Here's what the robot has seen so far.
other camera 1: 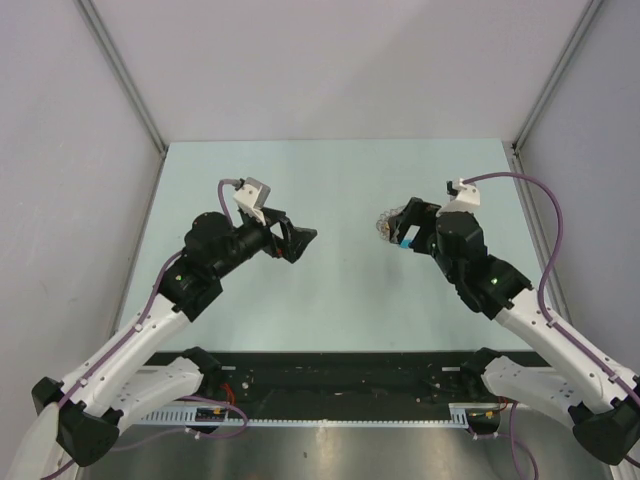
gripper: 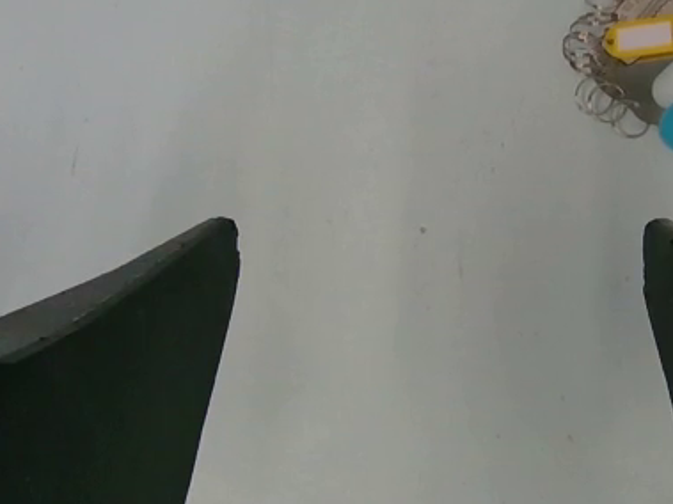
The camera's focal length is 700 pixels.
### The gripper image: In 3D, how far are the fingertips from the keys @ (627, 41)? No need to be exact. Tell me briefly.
About 28 cm from the keys @ (627, 41).

